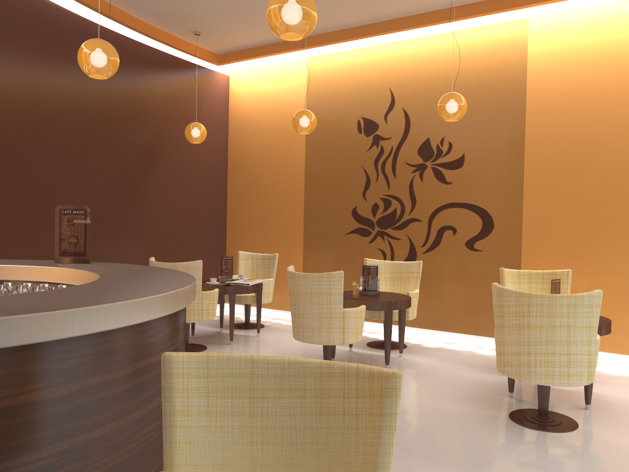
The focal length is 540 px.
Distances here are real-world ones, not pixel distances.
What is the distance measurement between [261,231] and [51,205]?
323cm

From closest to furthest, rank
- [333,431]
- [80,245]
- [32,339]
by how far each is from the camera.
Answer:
1. [333,431]
2. [32,339]
3. [80,245]

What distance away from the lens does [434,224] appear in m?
6.97

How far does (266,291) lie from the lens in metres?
7.26

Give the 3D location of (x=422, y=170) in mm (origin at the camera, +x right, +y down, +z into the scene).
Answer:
(1404, -847, 7054)

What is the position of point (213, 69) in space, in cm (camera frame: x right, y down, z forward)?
(-163, -268, 878)

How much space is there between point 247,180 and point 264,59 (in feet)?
6.10

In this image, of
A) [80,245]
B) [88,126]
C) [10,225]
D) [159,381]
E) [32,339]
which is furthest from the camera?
[88,126]

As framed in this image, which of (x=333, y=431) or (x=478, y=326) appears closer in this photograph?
(x=333, y=431)

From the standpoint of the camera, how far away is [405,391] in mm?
4695

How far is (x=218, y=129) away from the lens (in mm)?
8665

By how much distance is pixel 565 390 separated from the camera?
15.8 feet

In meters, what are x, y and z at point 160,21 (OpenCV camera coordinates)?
(-1.99, -2.77, 7.06)

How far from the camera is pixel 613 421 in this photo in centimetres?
407

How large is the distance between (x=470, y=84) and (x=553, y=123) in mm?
1112

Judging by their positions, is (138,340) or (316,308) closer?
(138,340)

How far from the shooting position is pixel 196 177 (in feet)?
27.2

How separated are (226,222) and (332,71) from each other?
2.94 metres

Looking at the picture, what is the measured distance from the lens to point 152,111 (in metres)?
7.50

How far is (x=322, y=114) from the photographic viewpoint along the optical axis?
789cm

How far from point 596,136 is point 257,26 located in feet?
14.2

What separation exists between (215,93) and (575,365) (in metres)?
6.69

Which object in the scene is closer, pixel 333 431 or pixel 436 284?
pixel 333 431
